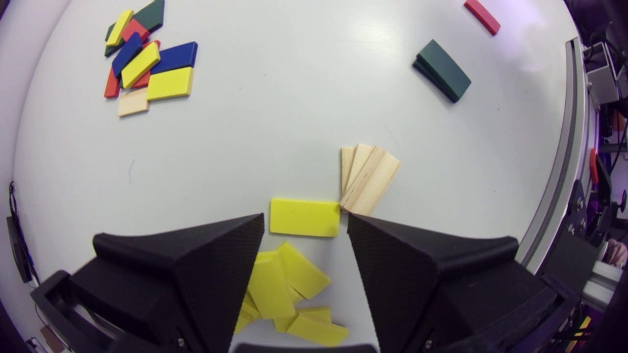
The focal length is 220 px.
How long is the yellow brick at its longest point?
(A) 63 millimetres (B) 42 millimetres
B

